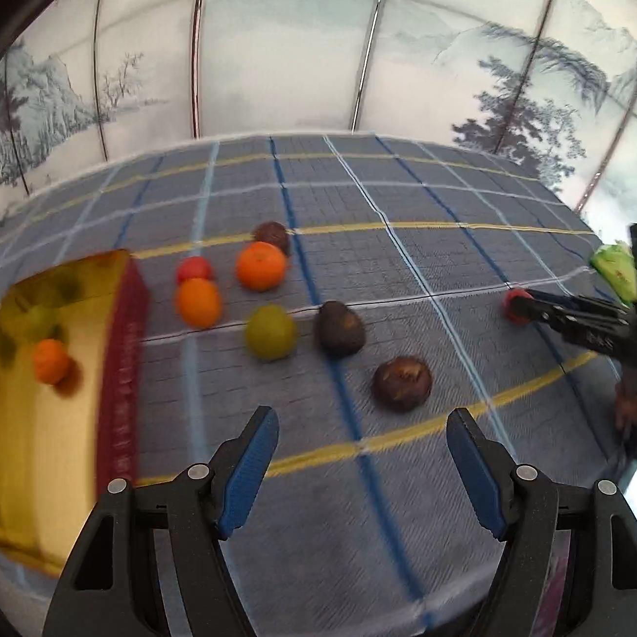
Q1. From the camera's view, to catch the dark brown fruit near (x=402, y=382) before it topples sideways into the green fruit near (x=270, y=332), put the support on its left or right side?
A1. Left.

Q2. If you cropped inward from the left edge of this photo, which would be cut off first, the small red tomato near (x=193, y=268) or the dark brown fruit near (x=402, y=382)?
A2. The small red tomato.

